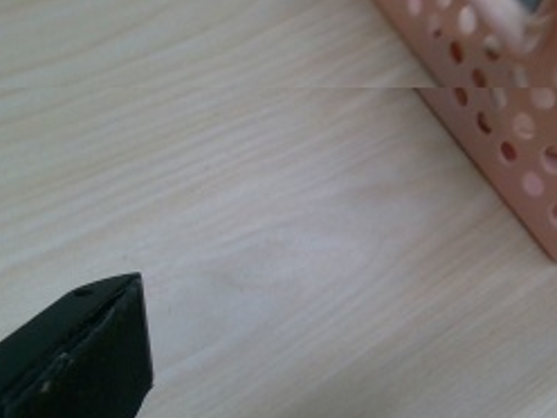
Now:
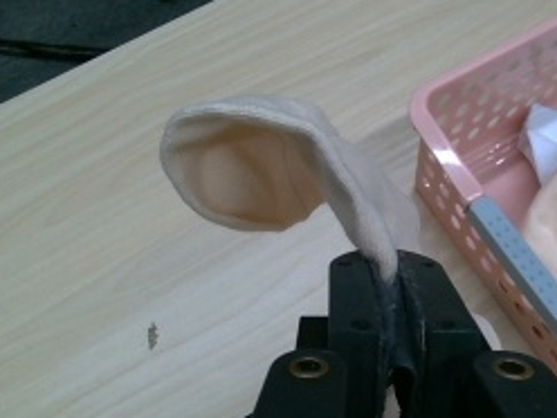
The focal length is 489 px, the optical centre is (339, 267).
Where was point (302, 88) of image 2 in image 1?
out of view
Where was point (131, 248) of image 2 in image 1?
out of view
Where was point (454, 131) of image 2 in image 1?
out of view
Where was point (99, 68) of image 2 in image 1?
out of view
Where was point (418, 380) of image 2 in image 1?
on the gripper
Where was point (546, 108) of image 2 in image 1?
out of view
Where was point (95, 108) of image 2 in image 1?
out of view
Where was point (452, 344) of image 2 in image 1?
on the gripper
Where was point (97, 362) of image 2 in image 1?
out of view
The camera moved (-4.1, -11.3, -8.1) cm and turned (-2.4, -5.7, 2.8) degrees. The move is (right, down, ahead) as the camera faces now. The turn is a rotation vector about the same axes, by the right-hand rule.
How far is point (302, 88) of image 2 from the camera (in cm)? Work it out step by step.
In image 1: out of view, so can't triangulate
Depth by eye ≈ 34.9 cm
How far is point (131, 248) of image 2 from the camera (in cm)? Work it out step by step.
In image 1: out of view, so can't triangulate
Depth by eye ≈ 31.2 cm
